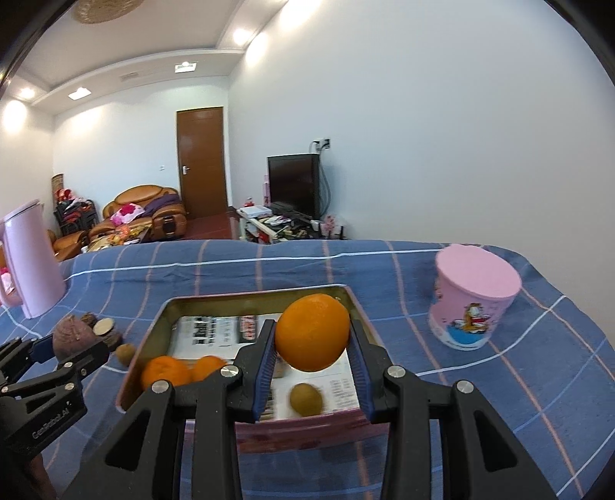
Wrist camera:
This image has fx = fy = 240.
Q1. I'd like to know the width of the orange.
A1. Roughly 34 millimetres.

Q2. Length of the straight line joining the tray at column 154, row 327 and the tangerines at column 167, row 371?
A2. Roughly 55 millimetres.

Q3. Which is nearer to the camera, would you say: the orange or the pink lidded cup?
A3. The orange.

Q4. Depth estimate for the tangerines, please.
A4. Roughly 149 millimetres.

